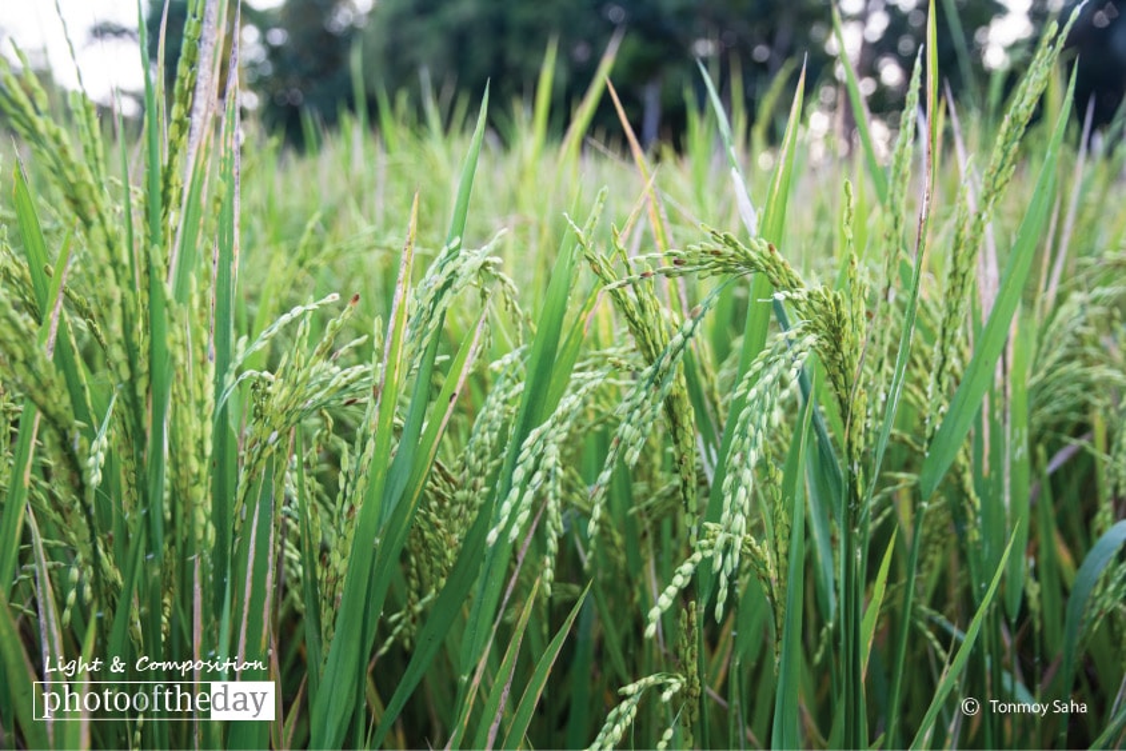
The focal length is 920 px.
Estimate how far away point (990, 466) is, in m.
0.645
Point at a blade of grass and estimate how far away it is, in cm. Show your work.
Location: (995, 322)
Edge pixels: (927, 498), (1071, 78)
Apparent span = sqrt((1071 - 927)^2 + (498 - 78)^2) = 444 px
Real span: about 27.0 cm
Depth = focal length * real span / apparent span = 920 * 27.0 / 444 = 55.9 cm
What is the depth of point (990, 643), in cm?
65.4
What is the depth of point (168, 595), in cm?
46.7
